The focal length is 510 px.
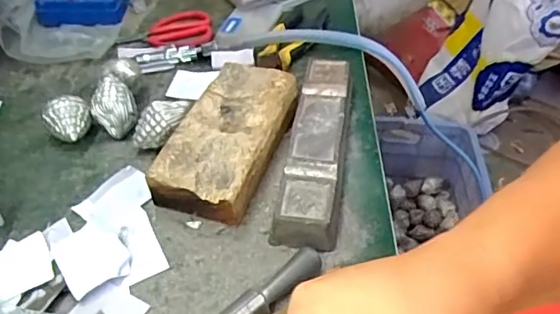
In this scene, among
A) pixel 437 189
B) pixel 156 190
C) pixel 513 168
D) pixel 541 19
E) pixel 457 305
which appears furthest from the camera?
pixel 513 168

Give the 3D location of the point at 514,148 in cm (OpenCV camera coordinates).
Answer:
(71.1, -2.7, 155.8)

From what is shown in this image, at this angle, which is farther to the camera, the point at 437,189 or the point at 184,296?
the point at 437,189

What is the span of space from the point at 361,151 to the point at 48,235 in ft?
1.002

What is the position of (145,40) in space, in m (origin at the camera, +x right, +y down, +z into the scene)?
(-0.182, -0.159, 0.698)

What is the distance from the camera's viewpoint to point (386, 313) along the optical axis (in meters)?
0.198

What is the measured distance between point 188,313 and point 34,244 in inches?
6.16

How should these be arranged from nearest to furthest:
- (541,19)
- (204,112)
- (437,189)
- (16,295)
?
(16,295) < (204,112) < (541,19) < (437,189)

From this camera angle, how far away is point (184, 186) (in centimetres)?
44.7

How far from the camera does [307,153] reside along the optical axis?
480 mm

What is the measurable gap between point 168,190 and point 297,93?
180 mm

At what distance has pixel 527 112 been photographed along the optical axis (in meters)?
1.577

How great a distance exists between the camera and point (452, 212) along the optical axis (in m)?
1.277

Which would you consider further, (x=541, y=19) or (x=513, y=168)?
(x=513, y=168)

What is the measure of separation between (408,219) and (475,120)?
37.6 centimetres

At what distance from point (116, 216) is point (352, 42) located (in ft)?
1.177

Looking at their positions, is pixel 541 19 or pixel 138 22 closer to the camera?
pixel 138 22

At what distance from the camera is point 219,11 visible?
0.744 meters

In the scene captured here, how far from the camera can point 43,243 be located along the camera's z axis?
0.446 metres

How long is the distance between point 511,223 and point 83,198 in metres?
0.401

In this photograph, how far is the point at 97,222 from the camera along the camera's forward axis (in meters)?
0.467

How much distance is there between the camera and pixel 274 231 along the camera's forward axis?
43.1 centimetres

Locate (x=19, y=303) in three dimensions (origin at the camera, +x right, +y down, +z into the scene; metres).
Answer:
(-0.206, 0.116, 0.406)
